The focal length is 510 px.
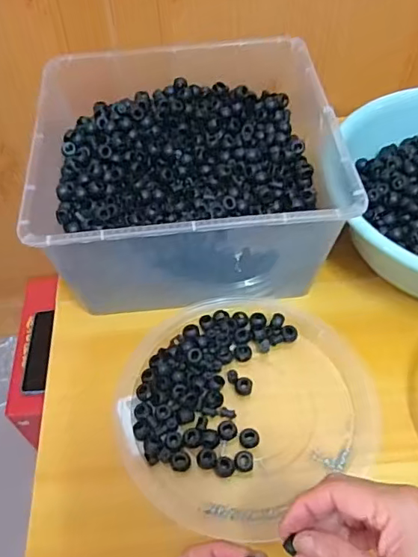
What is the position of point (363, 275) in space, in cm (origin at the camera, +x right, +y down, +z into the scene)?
(16.6, -0.2, 56.1)

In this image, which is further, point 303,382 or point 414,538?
point 303,382

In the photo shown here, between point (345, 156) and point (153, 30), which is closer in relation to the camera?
point (345, 156)

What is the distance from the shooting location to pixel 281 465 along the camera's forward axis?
1.463 ft

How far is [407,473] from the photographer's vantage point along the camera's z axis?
1.475 ft

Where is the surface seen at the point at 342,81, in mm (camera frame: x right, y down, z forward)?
(177, -260, 708)

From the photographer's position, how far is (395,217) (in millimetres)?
560

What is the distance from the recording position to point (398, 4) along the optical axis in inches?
25.68

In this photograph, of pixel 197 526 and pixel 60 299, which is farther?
pixel 60 299

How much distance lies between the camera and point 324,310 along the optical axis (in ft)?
1.78

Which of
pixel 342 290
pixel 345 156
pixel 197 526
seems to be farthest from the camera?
pixel 342 290

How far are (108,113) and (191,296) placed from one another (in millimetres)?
235

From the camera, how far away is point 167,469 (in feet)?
1.43

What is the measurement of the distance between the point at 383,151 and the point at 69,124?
0.38 metres

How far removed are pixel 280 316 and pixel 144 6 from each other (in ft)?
1.31

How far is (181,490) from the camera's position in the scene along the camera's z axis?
428mm

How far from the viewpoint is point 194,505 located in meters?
0.42

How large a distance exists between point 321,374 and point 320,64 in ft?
1.39

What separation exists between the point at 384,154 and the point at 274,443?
0.37 meters

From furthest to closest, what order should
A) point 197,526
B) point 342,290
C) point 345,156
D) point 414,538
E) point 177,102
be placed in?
1. point 177,102
2. point 342,290
3. point 345,156
4. point 197,526
5. point 414,538

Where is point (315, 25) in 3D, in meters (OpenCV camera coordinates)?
(0.132, -0.312, 0.662)

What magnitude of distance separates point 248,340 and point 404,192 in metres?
0.24

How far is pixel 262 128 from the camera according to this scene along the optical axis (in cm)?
63.3
